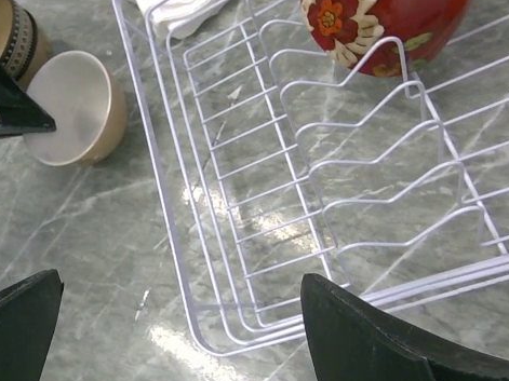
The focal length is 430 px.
<question>Which way, left or right, is the correct direction to pan the camera to centre the tan bowl at pixel (19, 43)? Answer in JSON.</question>
<answer>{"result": "left"}</answer>
<question>Suppose the image is cut in two down the middle and only the left piece is saved. Is the red flowered bowl at pixel (351, 11) in the saved piece? Answer in JSON.</question>
<answer>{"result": "no"}</answer>
